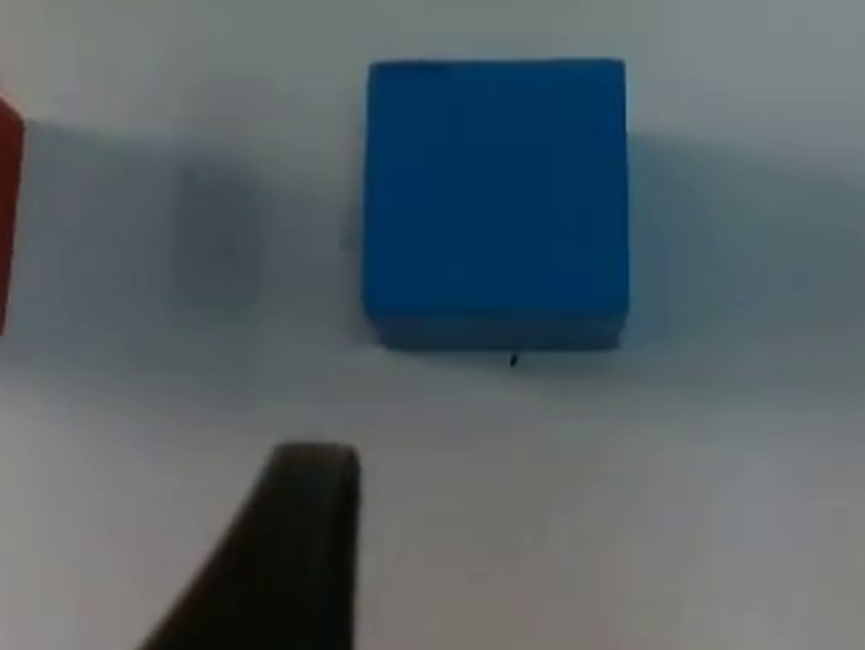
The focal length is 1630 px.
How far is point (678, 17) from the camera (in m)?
0.371
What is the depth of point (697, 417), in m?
0.345
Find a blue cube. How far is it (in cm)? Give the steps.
Position in the image: (492, 159)
Endpoints: (495, 63), (495, 347)
Size in the image = 347 - 63 = 284 px
Real size ~ 5.9 cm
Depth = focal length * real size / size in the image = 1630 * 5.9 / 284 = 33.9 cm
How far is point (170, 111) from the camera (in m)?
0.373
